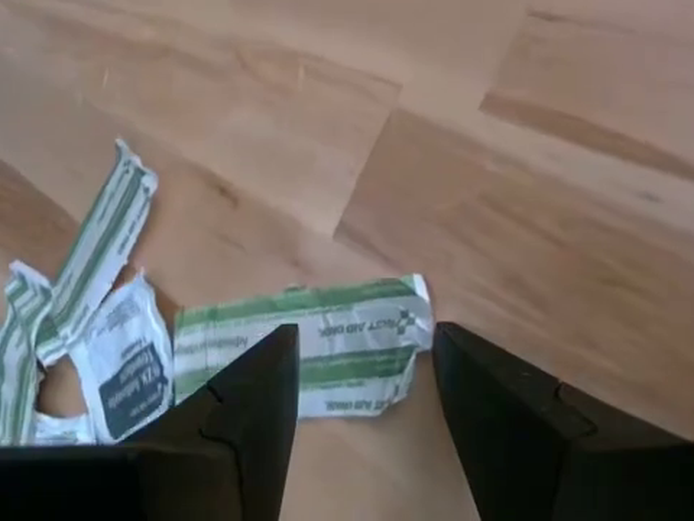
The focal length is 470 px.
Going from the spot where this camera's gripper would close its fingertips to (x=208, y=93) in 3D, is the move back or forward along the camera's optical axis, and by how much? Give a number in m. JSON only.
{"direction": "forward", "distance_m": 0.022}

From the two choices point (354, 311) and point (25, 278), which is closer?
point (354, 311)

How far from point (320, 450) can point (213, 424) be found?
2.27 inches

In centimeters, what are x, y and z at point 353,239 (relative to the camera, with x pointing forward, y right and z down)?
(11.1, 0.1, -0.5)

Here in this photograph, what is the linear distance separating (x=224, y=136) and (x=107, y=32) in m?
0.066

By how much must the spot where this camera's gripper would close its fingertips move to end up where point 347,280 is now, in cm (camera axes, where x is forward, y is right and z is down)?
(0.1, -0.6, -1.4)

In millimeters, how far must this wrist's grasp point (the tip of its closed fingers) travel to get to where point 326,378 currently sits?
15

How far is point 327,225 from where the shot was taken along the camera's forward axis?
0.373 ft

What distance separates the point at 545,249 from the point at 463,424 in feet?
0.123

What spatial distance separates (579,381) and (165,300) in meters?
0.108

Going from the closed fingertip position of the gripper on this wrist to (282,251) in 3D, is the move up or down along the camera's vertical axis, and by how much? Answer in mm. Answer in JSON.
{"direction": "up", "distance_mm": 21}

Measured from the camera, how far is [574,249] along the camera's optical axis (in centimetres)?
9.1

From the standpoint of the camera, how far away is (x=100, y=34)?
153mm

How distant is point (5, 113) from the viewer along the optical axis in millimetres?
175

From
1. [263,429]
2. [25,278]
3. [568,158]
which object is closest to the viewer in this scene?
[263,429]

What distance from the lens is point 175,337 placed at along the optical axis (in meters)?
0.132

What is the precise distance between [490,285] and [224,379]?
56 mm

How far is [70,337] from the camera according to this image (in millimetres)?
152

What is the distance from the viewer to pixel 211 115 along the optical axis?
131 millimetres

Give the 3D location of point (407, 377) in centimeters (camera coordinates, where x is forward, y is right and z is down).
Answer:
(10.4, 1.3, 2.6)

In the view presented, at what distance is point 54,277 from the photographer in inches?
6.18

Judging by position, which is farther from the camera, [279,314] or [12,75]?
[12,75]

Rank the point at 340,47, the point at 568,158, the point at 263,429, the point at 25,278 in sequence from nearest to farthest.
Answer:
the point at 263,429 < the point at 568,158 < the point at 340,47 < the point at 25,278

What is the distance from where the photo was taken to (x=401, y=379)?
0.344 ft

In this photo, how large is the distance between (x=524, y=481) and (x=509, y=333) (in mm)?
33

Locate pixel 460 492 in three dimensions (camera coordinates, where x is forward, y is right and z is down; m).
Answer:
(0.098, 0.024, 0.048)

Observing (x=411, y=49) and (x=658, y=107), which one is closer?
(x=658, y=107)
